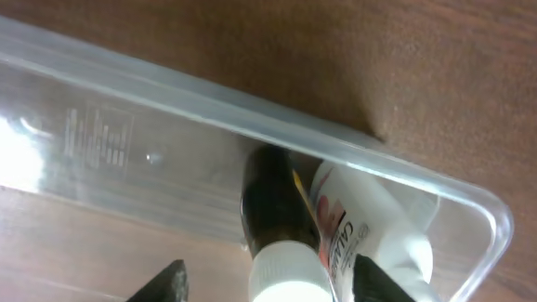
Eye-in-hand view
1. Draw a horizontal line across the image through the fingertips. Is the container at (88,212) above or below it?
above
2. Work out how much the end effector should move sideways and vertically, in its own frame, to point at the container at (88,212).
5.1 inches to the left / 2.1 inches down
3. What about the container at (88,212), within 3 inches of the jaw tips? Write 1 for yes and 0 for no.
0
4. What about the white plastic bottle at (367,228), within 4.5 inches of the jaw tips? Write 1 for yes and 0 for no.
1
